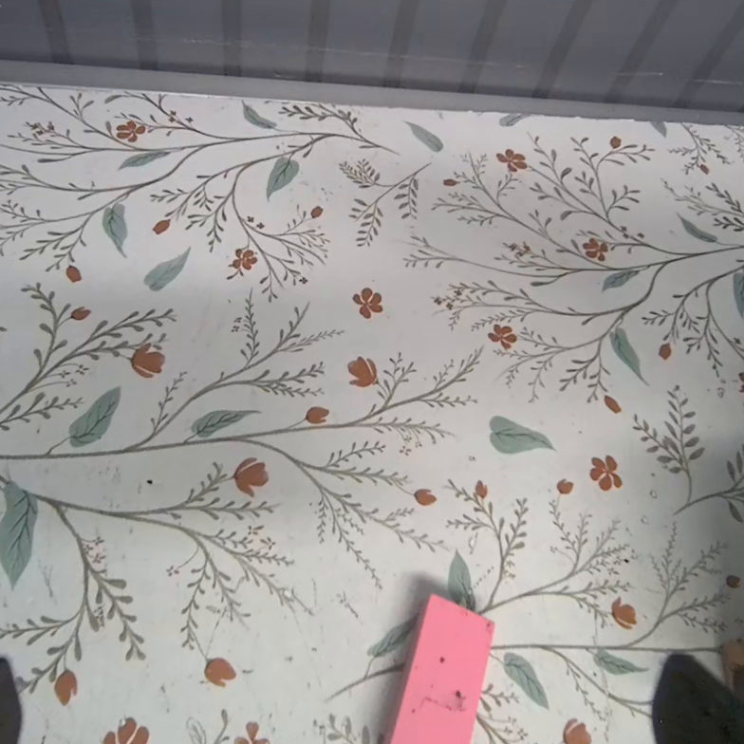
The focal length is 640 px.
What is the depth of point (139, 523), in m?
0.275
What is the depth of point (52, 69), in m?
0.418
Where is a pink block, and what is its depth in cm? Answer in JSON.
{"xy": [432, 733], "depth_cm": 23.7}
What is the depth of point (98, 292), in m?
0.327
